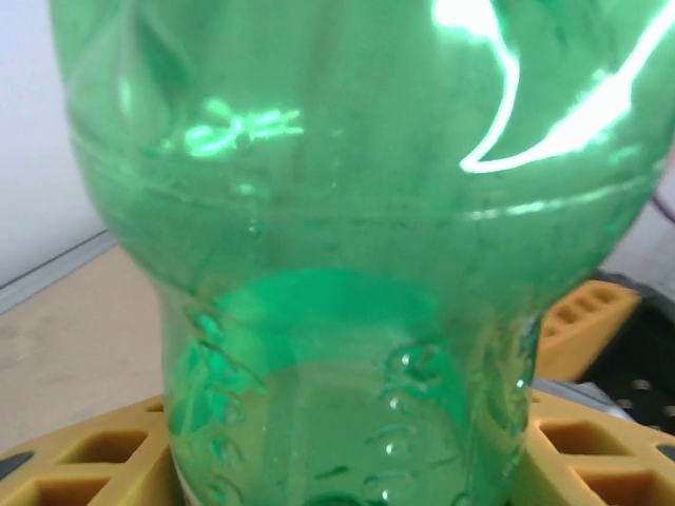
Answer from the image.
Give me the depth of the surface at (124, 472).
6.0 cm
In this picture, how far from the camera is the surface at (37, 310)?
57.5 cm
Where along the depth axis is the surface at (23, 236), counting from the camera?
65.6 cm
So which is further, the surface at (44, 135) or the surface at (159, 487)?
the surface at (44, 135)
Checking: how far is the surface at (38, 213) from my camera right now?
66.5 cm
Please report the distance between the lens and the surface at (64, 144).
66.0 cm
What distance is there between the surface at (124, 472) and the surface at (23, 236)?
76.0 cm
